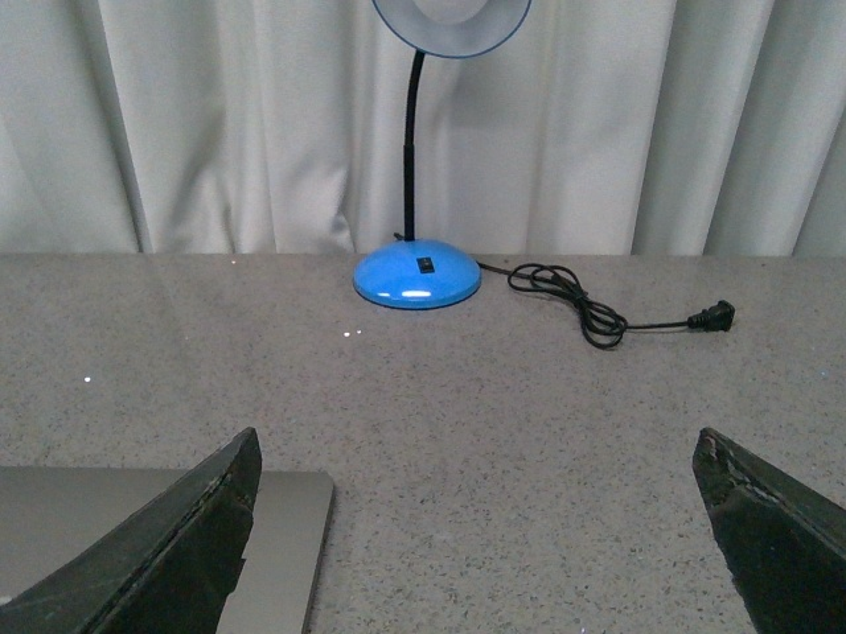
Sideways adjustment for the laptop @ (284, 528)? Left: 8.8 centimetres.
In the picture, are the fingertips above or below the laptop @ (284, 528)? Above.
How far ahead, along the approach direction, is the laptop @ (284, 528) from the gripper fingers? 12.6 centimetres.
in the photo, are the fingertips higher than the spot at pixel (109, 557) Yes.
